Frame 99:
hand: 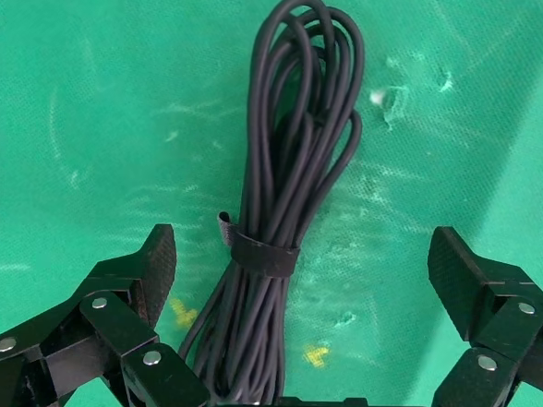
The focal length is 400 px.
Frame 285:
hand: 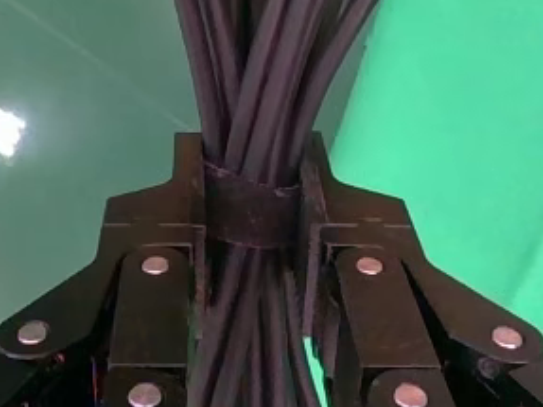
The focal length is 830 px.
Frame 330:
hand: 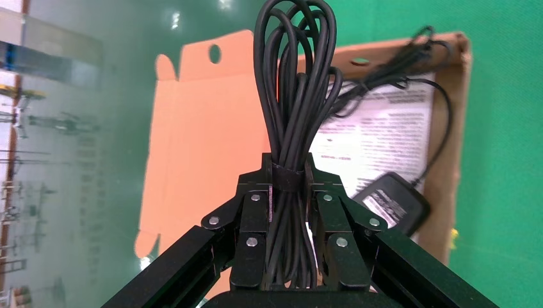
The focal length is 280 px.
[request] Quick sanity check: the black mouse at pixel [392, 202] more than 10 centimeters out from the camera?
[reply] Yes.
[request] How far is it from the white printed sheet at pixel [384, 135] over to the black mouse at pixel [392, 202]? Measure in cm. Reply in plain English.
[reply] About 6.2 centimeters.
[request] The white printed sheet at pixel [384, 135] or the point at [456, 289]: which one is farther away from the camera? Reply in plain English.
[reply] The white printed sheet at pixel [384, 135] is further.
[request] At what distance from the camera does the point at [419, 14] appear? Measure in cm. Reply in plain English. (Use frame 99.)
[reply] About 16.7 centimeters from the camera.
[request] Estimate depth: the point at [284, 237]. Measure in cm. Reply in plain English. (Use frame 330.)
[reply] It's roughly 15.2 centimeters from the lens.
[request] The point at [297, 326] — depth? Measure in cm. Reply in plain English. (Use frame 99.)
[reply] 19.5 centimeters or so.
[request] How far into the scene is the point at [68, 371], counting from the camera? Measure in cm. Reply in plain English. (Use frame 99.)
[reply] Around 10.0 centimeters.
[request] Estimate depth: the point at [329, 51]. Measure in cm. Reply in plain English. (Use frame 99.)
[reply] About 15.6 centimeters.
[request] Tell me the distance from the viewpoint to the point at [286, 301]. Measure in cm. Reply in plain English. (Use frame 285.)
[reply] About 15.8 centimeters.
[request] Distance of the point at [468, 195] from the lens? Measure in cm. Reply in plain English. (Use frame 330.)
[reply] That's 21.5 centimeters.
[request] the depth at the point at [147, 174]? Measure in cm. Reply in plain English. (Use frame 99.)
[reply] It's roughly 17.9 centimeters from the lens.
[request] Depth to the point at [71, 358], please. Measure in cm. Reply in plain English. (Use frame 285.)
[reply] About 10.6 centimeters from the camera.
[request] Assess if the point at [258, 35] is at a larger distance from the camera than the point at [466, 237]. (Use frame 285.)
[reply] No.
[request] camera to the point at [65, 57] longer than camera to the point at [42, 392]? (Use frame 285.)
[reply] Yes.
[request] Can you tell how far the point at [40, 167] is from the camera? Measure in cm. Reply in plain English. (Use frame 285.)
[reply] Estimated at 62.1 centimeters.
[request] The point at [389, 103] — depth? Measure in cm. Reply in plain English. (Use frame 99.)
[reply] Around 17.4 centimeters.
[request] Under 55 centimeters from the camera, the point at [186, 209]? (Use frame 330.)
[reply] Yes.
